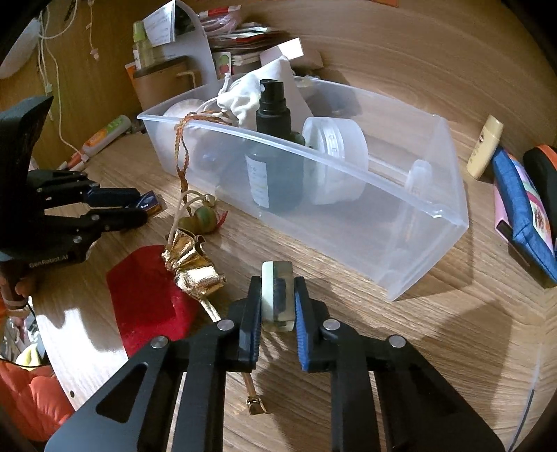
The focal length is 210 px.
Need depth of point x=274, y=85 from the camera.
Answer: It's roughly 10.1 cm from the lens.
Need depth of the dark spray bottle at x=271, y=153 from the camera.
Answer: It's roughly 10.3 cm from the lens.
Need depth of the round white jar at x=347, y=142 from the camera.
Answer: It's roughly 12.0 cm from the lens.
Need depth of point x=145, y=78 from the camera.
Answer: It's roughly 20.8 cm from the lens.
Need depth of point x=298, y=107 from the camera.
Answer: It's roughly 18.7 cm from the lens.
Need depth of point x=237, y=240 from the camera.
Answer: It's roughly 15.4 cm from the lens.
